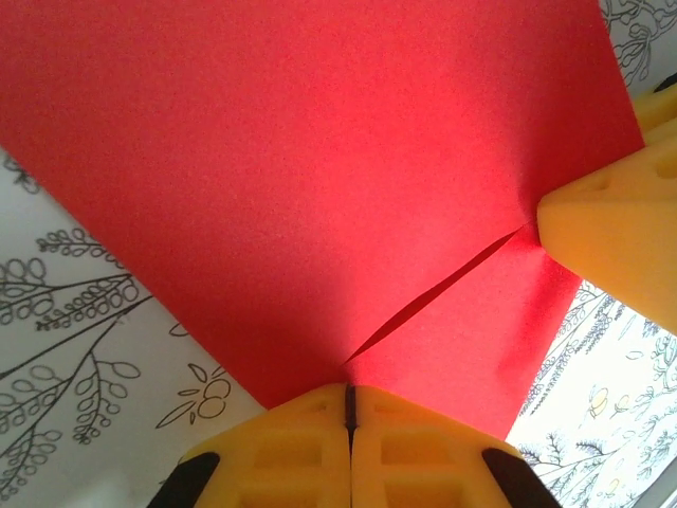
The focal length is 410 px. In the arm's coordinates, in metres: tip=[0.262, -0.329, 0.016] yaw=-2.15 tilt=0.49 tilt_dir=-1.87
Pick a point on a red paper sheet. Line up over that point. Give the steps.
Red paper sheet: pixel (292, 164)
Spot straight below the gripper: (346, 400)
Gap right in the image ≈ -0.011 m
Gap up in the image ≈ 0.055 m
Image right, in the arm's axes = (cos(yaw), sin(yaw)) = (cos(-2.15), sin(-2.15)) = (-0.547, -0.837)
Image up, in the arm's axes = (-sin(yaw), cos(yaw)) = (0.837, -0.547)
Move = gap right × image right + gap up × image up = -0.011 × (-0.547, -0.837) + 0.055 × (0.837, -0.547) = (0.052, -0.021) m
Target = tip + move = (0.262, -0.329) + (0.052, -0.021) = (0.314, -0.350) m
Distance to move = √(0.052² + (-0.021)²) = 0.056 m
Lined up to begin with (within 0.02 m)? 0.056 ≥ 0.02, so no
